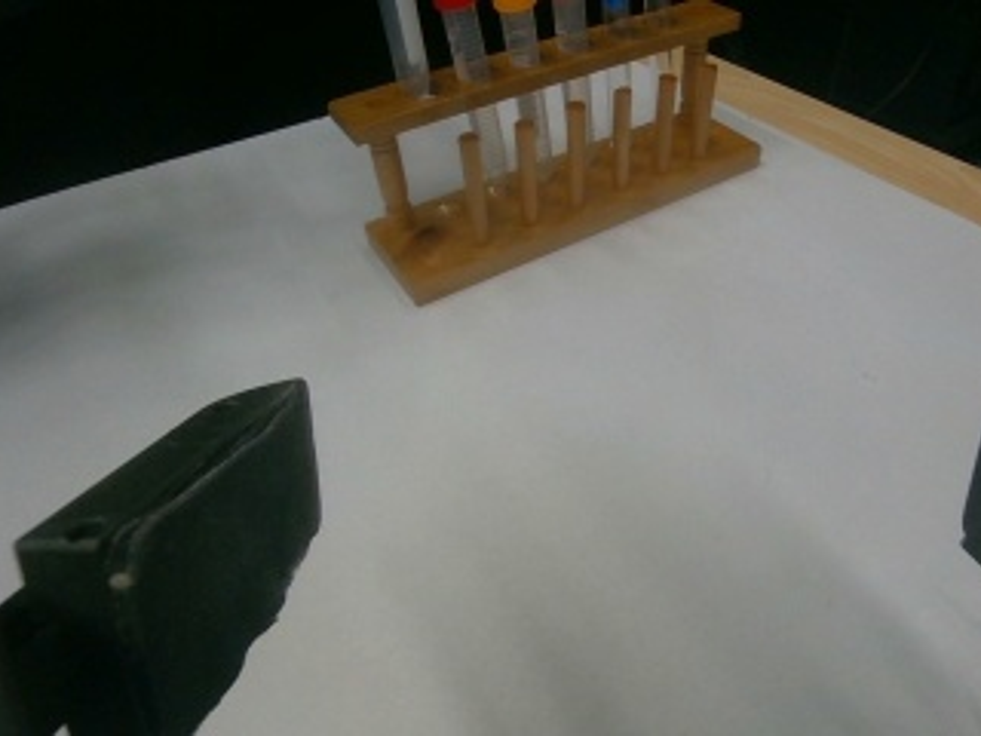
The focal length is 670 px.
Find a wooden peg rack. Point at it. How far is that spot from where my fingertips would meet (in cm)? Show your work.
Where the fingertips would meet: at (624, 405), depth ≈ 11.2 cm
Wooden peg rack: at (452, 237), depth ≈ 35.9 cm
Forward = object depth − fingertip depth = 35.9 − 11.2 = 24.7 cm
Right of the fingertips ≈ -7.3 cm
Down from the fingertips ≈ -7.6 cm
Total distance = √(forward² + right² + down²) = √(24.7² + (-7.3)² + (-7.6)²) = 26.9 cm
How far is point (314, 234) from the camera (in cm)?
39.2
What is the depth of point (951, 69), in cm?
134.2
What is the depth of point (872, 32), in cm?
135.4
